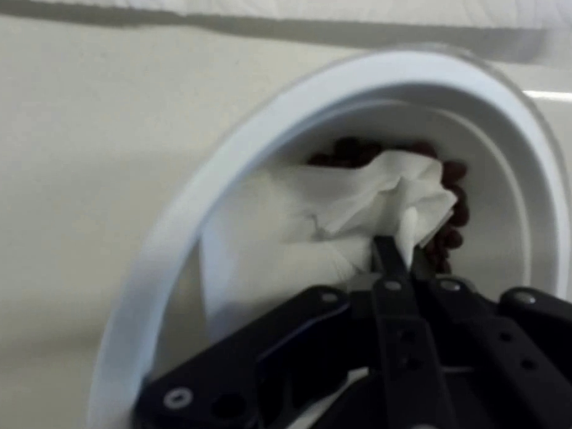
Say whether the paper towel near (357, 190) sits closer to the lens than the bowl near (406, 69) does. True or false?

false

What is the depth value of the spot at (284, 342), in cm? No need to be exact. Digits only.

10

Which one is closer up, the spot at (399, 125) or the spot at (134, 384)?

spot at (134, 384)

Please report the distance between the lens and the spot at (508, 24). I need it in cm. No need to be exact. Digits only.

15

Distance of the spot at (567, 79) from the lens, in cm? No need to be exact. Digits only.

18

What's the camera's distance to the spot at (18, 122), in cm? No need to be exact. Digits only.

13

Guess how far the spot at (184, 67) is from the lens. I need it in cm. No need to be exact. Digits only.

14

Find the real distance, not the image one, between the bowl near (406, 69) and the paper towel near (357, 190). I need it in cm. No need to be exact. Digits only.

5

